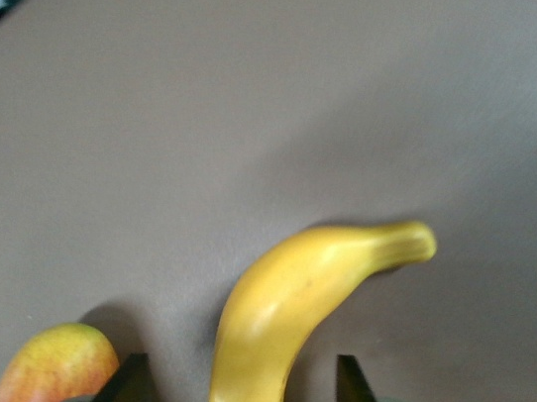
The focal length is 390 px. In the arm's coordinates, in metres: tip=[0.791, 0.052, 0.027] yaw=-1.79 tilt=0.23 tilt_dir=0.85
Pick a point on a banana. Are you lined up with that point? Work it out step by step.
Banana: at (272, 341)
Going straight down, the gripper lands at: (241, 381)
Error right in the image ≈ 0.015 m
Error up in the image ≈ 0.020 m
Image right, in the arm's axes = (cos(yaw), sin(yaw)) = (cos(-1.79), sin(-1.79)) = (-0.217, -0.976)
Image up, in the arm's axes = (-sin(yaw), cos(yaw)) = (0.976, -0.217)
Move = error right × image right + error up × image up = 0.015 × (-0.217, -0.976) + 0.020 × (0.976, -0.217) = (0.016, -0.019) m
New position = tip + move = (0.791, 0.052) + (0.016, -0.019) = (0.807, 0.033) m
Distance to move = √(0.016² + (-0.019)²) = 0.025 m
Lined up (within 0.02 m)? 0.025 ≥ 0.02, so no
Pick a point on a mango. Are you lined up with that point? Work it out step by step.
Mango: at (54, 374)
Going straight down, the gripper lands at: (241, 381)
Error right in the image ≈ -0.077 m
Error up in the image ≈ 0.004 m
Image right, in the arm's axes = (cos(yaw), sin(yaw)) = (cos(-1.79), sin(-1.79)) = (-0.217, -0.976)
Image up, in the arm's axes = (-sin(yaw), cos(yaw)) = (0.976, -0.217)
Move = error right × image right + error up × image up = -0.077 × (-0.217, -0.976) + 0.004 × (0.976, -0.217) = (0.021, 0.074) m
New position = tip + move = (0.791, 0.052) + (0.021, 0.074) = (0.812, 0.126) m
Distance to move = √(0.021² + 0.074²) = 0.077 m
Lined up (within 0.02 m)? 0.077 ≥ 0.02, so no
